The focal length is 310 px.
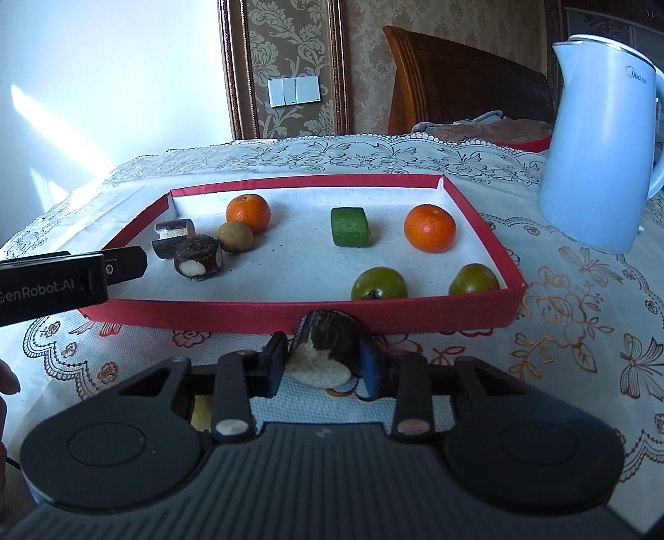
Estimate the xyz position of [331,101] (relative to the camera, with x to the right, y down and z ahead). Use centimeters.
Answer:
(3.3, -54.7, 95.6)

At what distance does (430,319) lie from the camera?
0.555 ft

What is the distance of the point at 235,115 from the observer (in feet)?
2.659

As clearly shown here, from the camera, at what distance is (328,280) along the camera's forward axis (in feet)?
0.746

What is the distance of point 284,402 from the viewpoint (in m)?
0.150

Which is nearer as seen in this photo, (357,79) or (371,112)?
(357,79)

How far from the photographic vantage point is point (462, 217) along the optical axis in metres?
0.262

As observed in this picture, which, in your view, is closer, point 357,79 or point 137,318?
point 137,318

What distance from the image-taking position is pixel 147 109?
2.373 ft

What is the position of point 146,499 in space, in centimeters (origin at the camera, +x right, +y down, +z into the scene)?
(-2.8, 3.8, 3.2)

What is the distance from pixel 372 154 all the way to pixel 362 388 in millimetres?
434

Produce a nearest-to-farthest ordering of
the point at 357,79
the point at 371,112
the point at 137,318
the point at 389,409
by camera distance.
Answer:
1. the point at 389,409
2. the point at 137,318
3. the point at 357,79
4. the point at 371,112

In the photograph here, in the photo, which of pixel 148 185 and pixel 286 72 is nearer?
pixel 148 185

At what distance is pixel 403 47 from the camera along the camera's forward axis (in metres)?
0.951

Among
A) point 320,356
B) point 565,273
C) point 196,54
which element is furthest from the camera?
point 196,54

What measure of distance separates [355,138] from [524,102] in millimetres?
1751

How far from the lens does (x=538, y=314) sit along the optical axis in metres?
0.179

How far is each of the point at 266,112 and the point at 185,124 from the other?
250 millimetres

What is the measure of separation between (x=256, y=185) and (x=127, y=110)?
0.718 meters

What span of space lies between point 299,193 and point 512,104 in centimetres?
181.4

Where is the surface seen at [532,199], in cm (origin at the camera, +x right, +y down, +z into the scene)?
(28.1, -8.4, 33.9)

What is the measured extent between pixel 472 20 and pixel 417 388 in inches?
73.86

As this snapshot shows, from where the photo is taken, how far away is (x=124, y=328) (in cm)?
19.5
